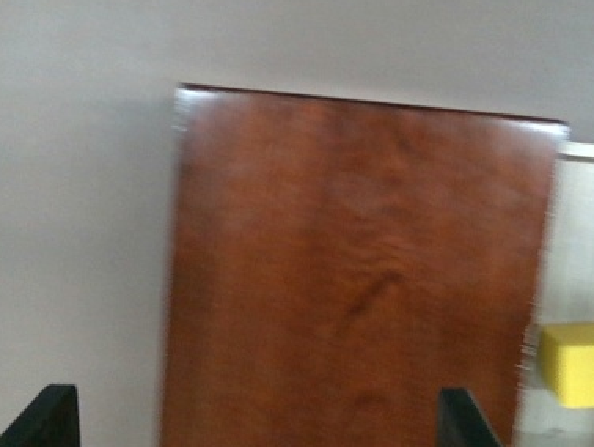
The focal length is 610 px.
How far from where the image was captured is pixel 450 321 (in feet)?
1.389

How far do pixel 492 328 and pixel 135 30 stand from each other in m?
0.448

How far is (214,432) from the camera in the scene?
451 millimetres

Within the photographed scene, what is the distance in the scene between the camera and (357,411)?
1.442 feet

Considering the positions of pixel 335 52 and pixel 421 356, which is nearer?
pixel 421 356

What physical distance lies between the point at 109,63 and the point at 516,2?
1.362 feet

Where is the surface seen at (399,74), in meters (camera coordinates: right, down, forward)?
(0.103, -0.149, 0.603)

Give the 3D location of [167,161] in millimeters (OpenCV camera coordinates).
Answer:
(-136, -66, 637)

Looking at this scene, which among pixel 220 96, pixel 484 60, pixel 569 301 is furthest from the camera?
pixel 484 60

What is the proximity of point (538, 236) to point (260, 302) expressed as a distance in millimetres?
195

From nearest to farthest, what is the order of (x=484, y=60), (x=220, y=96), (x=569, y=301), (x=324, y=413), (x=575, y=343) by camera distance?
(x=220, y=96)
(x=324, y=413)
(x=575, y=343)
(x=569, y=301)
(x=484, y=60)

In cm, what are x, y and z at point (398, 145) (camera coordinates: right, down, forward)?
(6.8, -5.2, 40.6)

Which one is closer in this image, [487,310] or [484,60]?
[487,310]

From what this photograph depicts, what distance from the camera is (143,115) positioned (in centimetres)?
63.1

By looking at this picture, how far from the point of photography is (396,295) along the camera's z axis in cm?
42.3

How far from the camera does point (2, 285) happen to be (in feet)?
2.213

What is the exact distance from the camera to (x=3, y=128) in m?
0.645

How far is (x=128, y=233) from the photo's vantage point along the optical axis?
65.3 cm

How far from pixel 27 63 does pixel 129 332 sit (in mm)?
307

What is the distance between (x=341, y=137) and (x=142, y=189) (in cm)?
30.7

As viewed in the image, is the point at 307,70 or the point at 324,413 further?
the point at 307,70

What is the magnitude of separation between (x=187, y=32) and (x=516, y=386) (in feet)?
1.462

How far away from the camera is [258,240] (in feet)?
1.392
